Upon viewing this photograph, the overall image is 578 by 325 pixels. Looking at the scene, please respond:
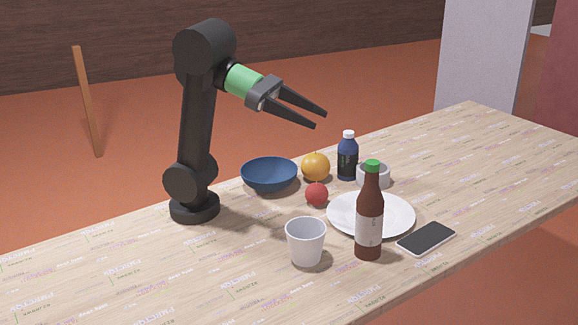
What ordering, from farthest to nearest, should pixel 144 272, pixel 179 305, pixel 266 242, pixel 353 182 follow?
pixel 353 182
pixel 266 242
pixel 144 272
pixel 179 305

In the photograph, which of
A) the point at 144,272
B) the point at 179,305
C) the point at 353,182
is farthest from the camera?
the point at 353,182

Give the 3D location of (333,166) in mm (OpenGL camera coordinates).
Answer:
(131, -12, -1543)

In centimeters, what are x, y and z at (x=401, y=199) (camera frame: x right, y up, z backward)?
(29.0, -9.6, -134.5)

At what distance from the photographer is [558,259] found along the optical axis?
2181 millimetres

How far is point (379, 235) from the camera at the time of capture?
44.25 inches

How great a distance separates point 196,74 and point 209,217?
0.379 meters

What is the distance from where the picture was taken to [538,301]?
1.964m

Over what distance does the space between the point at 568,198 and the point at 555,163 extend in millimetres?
201

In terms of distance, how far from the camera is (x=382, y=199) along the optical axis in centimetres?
109.4

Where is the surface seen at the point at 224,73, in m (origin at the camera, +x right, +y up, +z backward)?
(-0.138, 0.190, -1.108)

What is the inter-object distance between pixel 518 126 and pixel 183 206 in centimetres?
117.0

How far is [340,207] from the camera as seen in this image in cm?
132.7

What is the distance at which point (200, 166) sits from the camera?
1245mm

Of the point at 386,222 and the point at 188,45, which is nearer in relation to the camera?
the point at 188,45

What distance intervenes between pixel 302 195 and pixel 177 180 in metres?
0.344

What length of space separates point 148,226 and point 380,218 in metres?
0.573

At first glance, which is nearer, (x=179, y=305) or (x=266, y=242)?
(x=179, y=305)

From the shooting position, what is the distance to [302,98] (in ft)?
3.669

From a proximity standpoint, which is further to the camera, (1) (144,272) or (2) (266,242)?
(2) (266,242)

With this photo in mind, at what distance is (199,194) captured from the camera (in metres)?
1.282

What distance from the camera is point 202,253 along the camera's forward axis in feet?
3.886

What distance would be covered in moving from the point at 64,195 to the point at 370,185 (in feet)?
7.060
